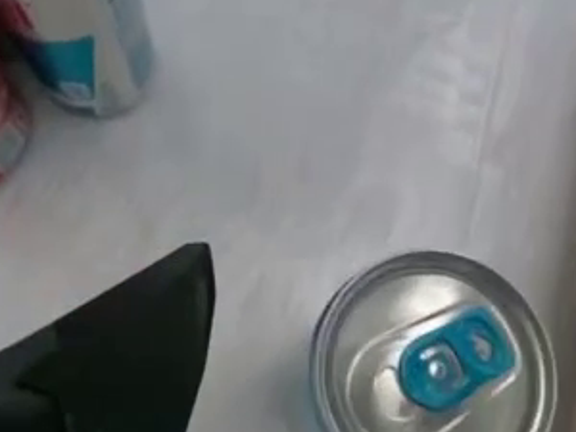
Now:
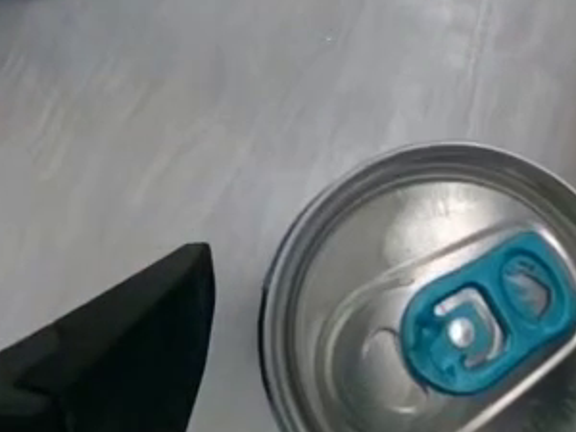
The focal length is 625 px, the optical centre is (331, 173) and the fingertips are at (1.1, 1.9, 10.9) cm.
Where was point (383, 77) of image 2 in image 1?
[392, 182]
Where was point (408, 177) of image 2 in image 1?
[404, 270]
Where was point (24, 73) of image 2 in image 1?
[102, 179]
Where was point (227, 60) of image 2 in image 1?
[263, 169]
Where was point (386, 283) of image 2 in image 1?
[389, 338]
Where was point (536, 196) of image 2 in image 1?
[486, 285]
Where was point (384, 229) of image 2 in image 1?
[388, 303]
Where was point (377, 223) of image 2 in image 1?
[384, 299]
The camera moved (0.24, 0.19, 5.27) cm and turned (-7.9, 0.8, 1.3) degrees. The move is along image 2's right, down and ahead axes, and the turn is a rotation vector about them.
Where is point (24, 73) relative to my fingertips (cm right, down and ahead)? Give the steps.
Match in image 1: (102, 179)
Lens distortion: small
Without the rotation = (102, 179) rotated by (7.9, -0.8, -1.3) degrees = (89, 98)
Shift in x = 89 - 24 = 65 px
Pixels from centre = 89 - 331 = -242 px
Depth = (focal length · move right - pixels from centre · move ahead) / shift = (625 · 0.24 - (-242) · 5.27) / 65 = (150 - (-1275.34)) / 65 = 1425.34 / 65 = 21.9 cm
Right of the camera = (x - centre x) · depth / focal length = (24 - 331) · 21.9 / 625 = -10.8 cm
Down from the camera = (y - centre y) · depth / focal length = (73 - 173) · 21.9 / 625 = -3.5 cm
Offset = (right, down, depth) - fingertips = (-10.8, -3.5, 21.9) - (1.1, 1.9, 10.9) = (-11.9, -5.4, 11.0) cm
Would the fingertips close on that exact spot? no
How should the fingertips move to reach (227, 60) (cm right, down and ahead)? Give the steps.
Match in image 1: (263, 169)
Lens distortion: small
Without the rotation = (263, 169) rotated by (7.9, -0.8, -1.3) degrees = (252, 84)
Shift in x = 252 - 227 = 25 px
Pixels from centre = 252 - 331 = -79 px
Depth = (focal length · move right - pixels from centre · move ahead) / shift = (625 · 0.24 - (-79) · 5.27) / 25 = (150 - (-416.33)) / 25 = 566.33 / 25 = 22.7 cm
Right of the camera = (x - centre x) · depth / focal length = (227 - 331) · 22.7 / 625 = -3.8 cm
Down from the camera = (y - centre y) · depth / focal length = (60 - 173) · 22.7 / 625 = -4.1 cm
Offset = (right, down, depth) - fingertips = (-3.8, -4.1, 22.7) - (1.1, 1.9, 10.9) = (-4.9, -6.0, 11.8) cm
Would the fingertips close on that exact spot? no
